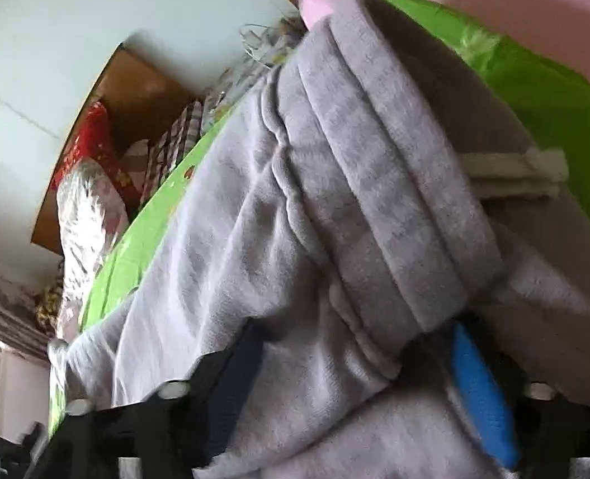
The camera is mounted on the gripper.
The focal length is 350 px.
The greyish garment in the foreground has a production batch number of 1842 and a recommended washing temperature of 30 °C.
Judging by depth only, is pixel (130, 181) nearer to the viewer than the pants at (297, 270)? no
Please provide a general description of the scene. A greyish-mauve garment lies bunched up in the foreground on a bright green surface, with dark gripper fingers visible at the bottom of the view. In the background there are red, whitish and checked fabric items near a brown panel and a pale wall.
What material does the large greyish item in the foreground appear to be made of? Soft knitted fabric
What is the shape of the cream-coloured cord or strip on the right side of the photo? It is long, narrow and fairly flat.
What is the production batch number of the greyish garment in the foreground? The production batch number of the garment is 1842.
